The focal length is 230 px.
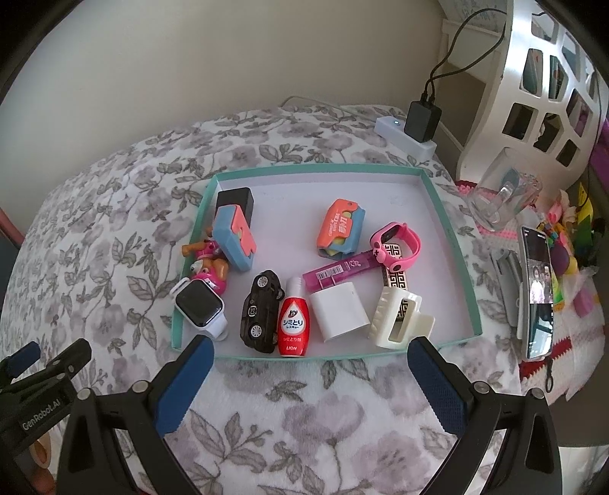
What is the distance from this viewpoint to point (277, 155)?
13.56 inches

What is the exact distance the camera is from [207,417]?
17.4cm

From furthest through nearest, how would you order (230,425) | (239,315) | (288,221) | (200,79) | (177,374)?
(200,79) > (288,221) > (239,315) > (230,425) > (177,374)

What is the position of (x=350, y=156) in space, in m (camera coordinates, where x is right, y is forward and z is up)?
(0.067, 0.339, 0.177)

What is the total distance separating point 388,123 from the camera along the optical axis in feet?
1.136

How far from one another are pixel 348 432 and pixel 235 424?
0.102m

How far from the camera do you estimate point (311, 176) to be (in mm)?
299

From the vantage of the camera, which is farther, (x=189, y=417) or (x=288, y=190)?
(x=288, y=190)

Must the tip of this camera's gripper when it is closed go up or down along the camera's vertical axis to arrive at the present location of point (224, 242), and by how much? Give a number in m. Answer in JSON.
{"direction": "up", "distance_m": 0.058}

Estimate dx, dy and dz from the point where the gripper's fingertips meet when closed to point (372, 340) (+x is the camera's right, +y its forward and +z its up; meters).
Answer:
(0.052, 0.056, -0.024)

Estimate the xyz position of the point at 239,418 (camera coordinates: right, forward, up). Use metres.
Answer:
(-0.063, 0.175, -0.136)

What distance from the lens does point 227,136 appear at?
1.279 feet

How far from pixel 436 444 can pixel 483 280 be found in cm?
19.5

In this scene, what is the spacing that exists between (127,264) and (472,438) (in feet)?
1.244

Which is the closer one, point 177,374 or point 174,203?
point 177,374

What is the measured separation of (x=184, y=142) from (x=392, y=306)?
503 millimetres

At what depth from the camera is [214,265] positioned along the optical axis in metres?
0.214

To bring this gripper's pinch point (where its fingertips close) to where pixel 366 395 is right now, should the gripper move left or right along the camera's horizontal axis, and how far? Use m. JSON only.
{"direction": "right", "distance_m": 0.051}

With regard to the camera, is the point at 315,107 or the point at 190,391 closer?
the point at 190,391

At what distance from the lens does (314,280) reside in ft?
0.744

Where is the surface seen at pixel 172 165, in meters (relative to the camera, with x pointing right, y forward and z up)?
(-0.251, 0.349, 0.190)

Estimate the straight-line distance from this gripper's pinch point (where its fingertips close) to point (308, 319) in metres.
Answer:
0.075

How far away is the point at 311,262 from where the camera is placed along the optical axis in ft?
0.811

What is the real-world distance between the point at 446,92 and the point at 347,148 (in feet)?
1.108

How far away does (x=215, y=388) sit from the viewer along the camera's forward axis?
0.620 feet

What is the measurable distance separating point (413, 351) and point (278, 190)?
26.6 centimetres

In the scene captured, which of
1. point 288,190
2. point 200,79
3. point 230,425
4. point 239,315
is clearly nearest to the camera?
point 230,425
